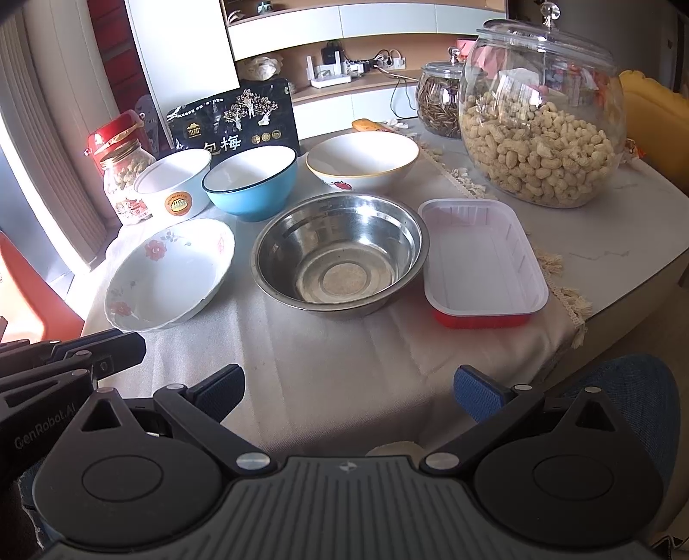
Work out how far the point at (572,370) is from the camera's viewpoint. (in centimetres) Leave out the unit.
29.5
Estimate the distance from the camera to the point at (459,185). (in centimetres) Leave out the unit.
43.8
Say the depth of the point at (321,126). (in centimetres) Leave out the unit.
165.3
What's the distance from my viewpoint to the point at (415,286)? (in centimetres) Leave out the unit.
32.6
